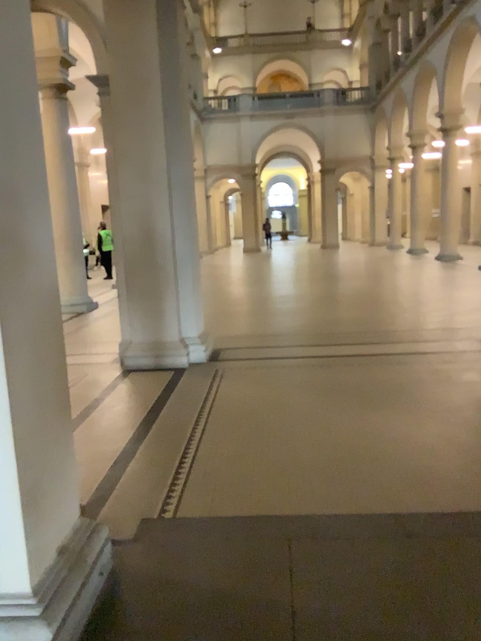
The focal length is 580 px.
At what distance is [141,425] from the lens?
4.48 metres

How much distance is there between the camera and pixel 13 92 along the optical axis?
197 cm

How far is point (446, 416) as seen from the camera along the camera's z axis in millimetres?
4354

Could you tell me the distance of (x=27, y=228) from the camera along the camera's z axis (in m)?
2.07

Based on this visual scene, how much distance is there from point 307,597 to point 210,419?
223 centimetres

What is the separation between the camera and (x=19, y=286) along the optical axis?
2034 millimetres

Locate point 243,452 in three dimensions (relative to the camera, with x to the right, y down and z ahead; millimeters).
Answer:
(23, 881, 3864)

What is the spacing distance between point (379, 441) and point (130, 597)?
2.08 metres

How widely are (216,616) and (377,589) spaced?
0.68 meters

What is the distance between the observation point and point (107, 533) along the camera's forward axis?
9.56 ft

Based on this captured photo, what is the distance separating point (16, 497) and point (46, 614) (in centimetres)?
46

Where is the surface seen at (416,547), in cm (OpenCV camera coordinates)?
(82, 106, 270)

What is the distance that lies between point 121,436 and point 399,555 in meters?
2.28

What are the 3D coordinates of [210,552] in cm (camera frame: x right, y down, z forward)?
(-14, 109, 274)

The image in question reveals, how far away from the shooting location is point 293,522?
9.75ft

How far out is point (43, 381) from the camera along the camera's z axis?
225cm

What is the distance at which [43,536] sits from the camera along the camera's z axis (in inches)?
85.5

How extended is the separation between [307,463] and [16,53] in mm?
2737
